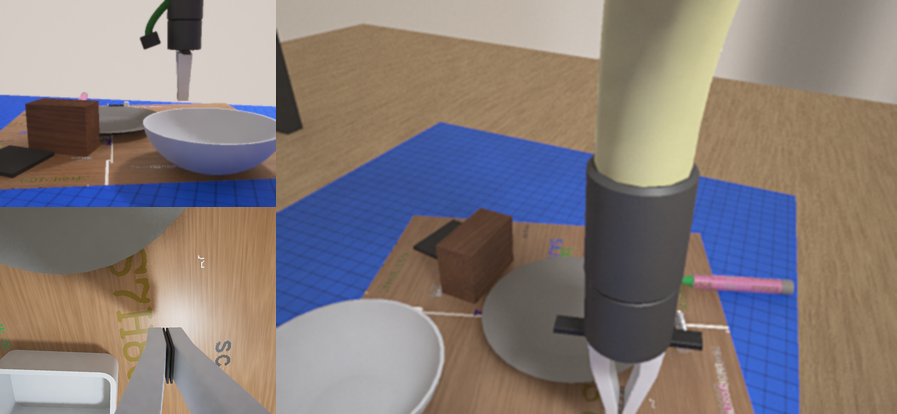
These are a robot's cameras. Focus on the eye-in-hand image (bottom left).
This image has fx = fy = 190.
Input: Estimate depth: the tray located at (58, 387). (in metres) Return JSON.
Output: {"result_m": 0.164}
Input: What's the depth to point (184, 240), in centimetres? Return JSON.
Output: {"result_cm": 12.9}
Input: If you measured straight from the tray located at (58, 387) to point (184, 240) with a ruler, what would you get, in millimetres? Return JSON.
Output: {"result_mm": 156}
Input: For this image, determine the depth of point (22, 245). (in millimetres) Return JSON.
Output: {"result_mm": 115}
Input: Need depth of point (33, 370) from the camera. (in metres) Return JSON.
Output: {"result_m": 0.132}
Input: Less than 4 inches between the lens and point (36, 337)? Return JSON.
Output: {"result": false}
